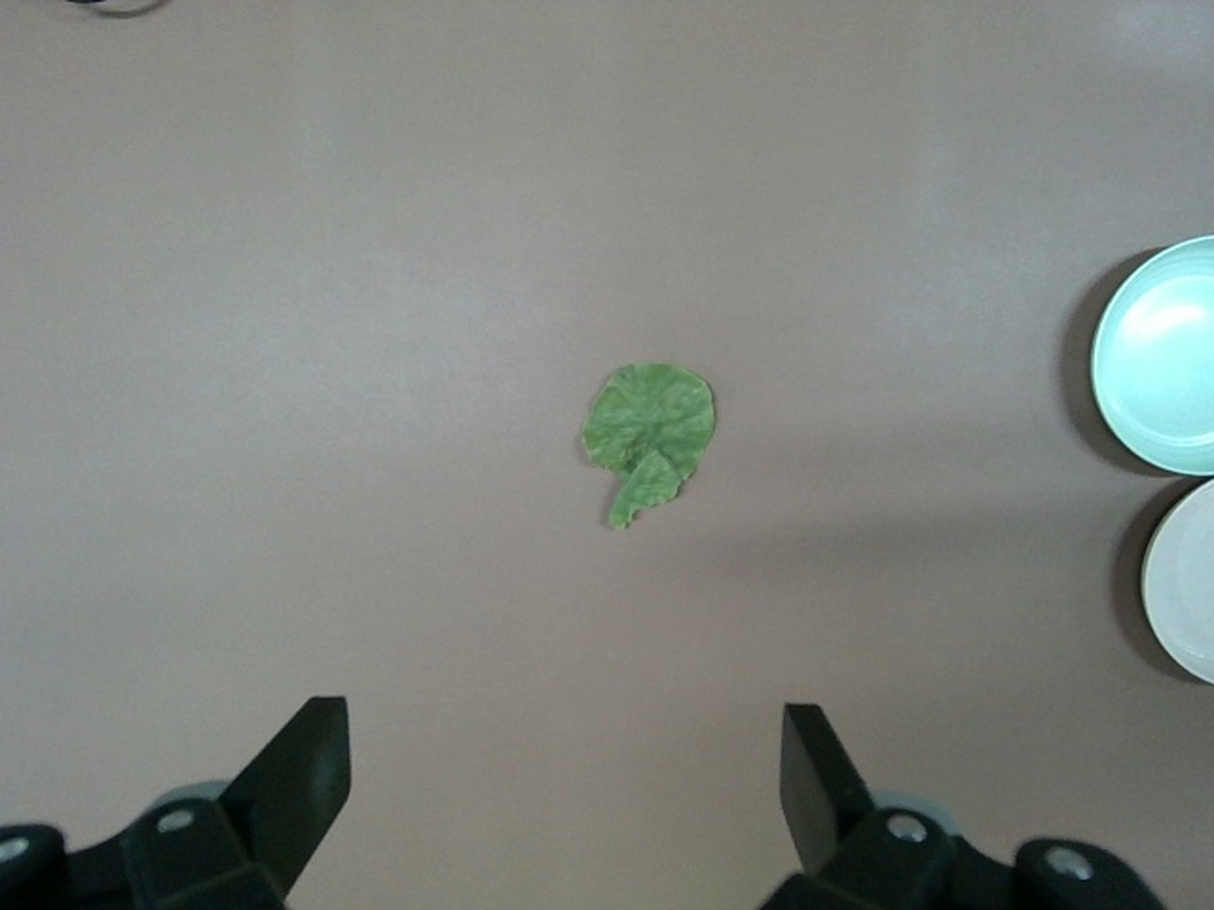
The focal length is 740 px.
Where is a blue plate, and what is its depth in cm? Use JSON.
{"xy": [1152, 351], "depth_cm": 62.4}
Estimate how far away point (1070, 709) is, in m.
0.67
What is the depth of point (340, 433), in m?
0.65
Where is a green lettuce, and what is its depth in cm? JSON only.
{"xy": [651, 421], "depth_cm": 64.1}
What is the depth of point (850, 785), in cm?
11.7
